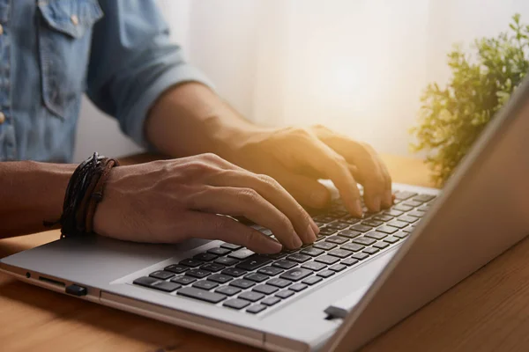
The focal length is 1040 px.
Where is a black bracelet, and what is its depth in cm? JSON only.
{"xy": [80, 195], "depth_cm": 87.3}
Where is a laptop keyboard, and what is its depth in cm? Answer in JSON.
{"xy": [289, 267], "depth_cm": 77.7}
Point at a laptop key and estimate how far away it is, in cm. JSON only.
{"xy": [201, 295], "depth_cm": 71.8}
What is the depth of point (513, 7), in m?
1.28
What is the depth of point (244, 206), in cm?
83.3
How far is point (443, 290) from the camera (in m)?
0.78
